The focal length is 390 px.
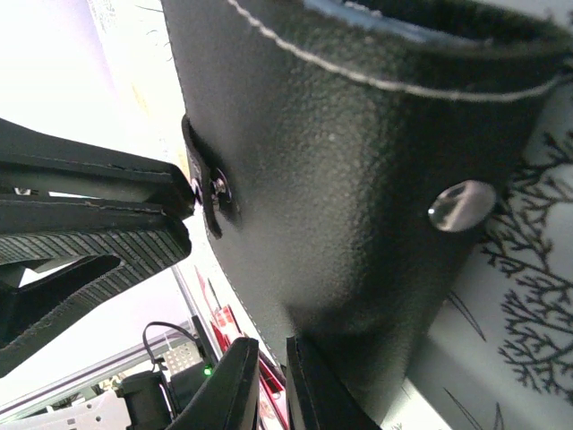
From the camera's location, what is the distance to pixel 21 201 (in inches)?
2.90

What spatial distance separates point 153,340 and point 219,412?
84.1 cm

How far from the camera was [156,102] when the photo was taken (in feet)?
0.802

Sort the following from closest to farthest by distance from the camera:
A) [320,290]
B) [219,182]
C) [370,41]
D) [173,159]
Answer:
[370,41], [320,290], [219,182], [173,159]

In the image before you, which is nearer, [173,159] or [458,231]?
[458,231]

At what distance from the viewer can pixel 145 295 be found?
0.796m

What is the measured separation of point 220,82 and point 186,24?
0.015 metres

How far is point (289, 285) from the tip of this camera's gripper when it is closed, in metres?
0.025

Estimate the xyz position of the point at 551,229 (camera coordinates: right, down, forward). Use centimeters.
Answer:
(2.9, 0.2, 4.3)

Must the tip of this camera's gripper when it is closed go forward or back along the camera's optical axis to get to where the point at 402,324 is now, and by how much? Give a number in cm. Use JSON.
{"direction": "back", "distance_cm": 3.7}

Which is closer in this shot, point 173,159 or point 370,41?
point 370,41

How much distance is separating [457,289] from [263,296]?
0.057m

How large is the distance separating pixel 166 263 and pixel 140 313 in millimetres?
798

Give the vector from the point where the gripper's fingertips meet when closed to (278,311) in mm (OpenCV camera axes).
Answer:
(0, -10, 2)

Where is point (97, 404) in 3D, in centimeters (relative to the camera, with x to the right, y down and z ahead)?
(-22.1, 22.0, 43.3)

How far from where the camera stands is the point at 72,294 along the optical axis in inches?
3.63

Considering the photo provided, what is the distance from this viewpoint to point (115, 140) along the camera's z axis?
23.13 inches

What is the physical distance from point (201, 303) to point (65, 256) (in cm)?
38.3

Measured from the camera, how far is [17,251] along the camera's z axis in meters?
0.074

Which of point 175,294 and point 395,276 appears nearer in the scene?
point 395,276

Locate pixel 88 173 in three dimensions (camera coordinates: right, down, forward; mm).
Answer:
(-45, -9, 85)

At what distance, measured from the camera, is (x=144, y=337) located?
81.2cm

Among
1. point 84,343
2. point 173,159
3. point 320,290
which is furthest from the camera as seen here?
point 84,343

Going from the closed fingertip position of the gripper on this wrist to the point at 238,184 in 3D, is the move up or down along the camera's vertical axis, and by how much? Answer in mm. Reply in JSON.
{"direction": "up", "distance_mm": 41}

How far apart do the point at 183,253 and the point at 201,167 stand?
23mm

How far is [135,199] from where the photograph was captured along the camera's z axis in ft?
0.308

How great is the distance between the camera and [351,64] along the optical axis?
0.039m
